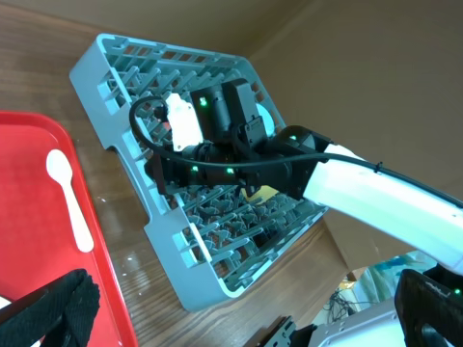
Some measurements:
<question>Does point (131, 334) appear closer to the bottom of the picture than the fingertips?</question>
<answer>yes</answer>
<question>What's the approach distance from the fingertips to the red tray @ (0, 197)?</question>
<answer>0.272 meters</answer>
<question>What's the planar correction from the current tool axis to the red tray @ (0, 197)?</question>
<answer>0.315 meters to the left; 0.129 meters down</answer>
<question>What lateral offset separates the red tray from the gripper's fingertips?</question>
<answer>0.315 meters to the left</answer>
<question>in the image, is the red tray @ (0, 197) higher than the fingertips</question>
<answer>yes</answer>
